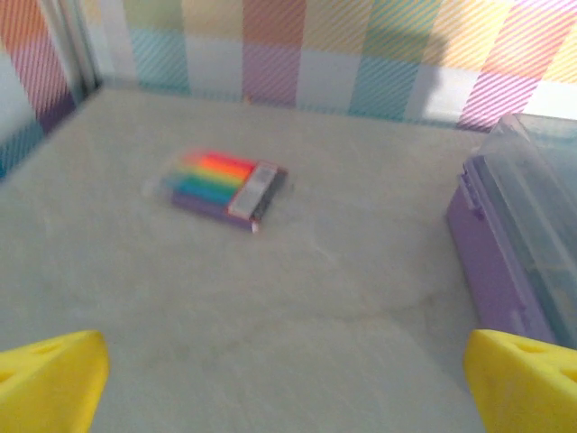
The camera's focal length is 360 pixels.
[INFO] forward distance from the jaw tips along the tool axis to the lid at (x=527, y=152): 21.3 centimeters.
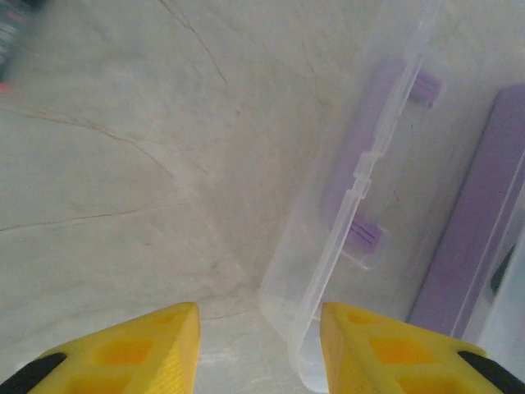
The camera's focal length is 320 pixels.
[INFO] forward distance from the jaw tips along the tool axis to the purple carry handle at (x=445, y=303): 11.9 centimeters.
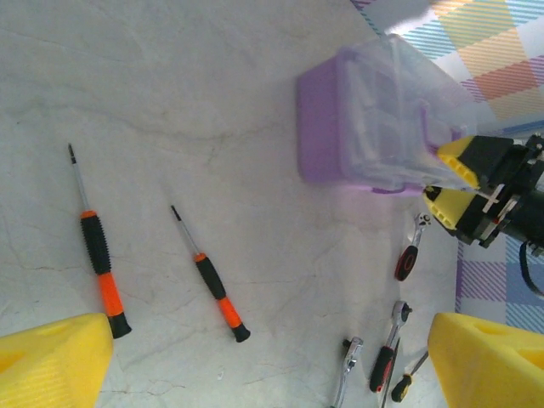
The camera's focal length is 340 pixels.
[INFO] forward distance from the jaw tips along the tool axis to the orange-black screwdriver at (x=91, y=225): 13.8 centimeters.
